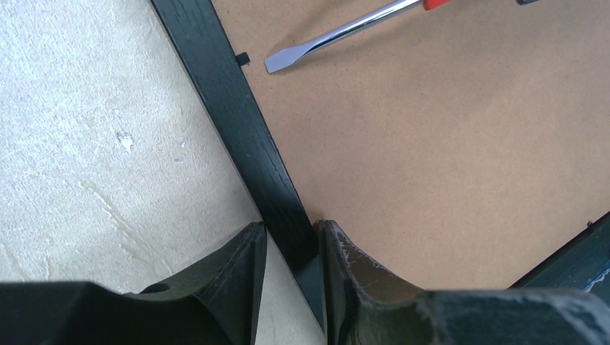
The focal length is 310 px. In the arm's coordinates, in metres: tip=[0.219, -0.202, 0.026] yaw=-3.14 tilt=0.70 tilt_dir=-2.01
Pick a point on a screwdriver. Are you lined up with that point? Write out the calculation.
Screwdriver: pixel (286, 57)
Where the gripper would land if lowered vertically: (290, 224)
Offset right in the picture ~ -0.004 m
Offset up in the picture ~ 0.077 m
Picture right, in the arm's axes = (cos(yaw), sin(yaw)) = (cos(-3.14), sin(-3.14)) = (-1.000, -0.002)
Picture up, in the arm's axes = (-sin(yaw), cos(yaw)) = (0.002, -1.000)
Move = offset right * picture right + offset up * picture up = -0.004 * (-1.000, -0.002) + 0.077 * (0.002, -1.000) = (0.004, -0.077) m
Target = tip + move = (0.219, -0.202) + (0.004, -0.077) = (0.223, -0.279) m
Length of the move = sqrt(0.004**2 + (-0.077)**2) = 0.077 m
Lined up (within 0.02 m)? 0.077 >= 0.02, so no
